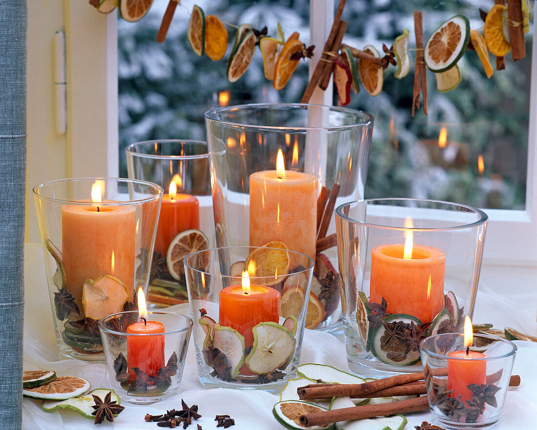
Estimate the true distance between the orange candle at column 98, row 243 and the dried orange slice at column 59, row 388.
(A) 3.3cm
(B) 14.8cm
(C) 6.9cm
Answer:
B
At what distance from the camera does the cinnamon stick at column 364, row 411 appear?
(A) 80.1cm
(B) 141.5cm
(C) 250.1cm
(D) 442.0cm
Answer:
A
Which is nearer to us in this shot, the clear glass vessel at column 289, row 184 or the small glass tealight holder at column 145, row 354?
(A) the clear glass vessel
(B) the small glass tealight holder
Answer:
B
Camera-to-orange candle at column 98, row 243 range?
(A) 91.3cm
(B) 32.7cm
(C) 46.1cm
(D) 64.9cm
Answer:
A
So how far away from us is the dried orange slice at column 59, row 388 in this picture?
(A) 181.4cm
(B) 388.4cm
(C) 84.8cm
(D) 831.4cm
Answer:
C
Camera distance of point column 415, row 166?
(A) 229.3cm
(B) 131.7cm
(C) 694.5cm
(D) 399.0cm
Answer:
B
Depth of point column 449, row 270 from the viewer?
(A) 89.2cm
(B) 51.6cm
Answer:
A
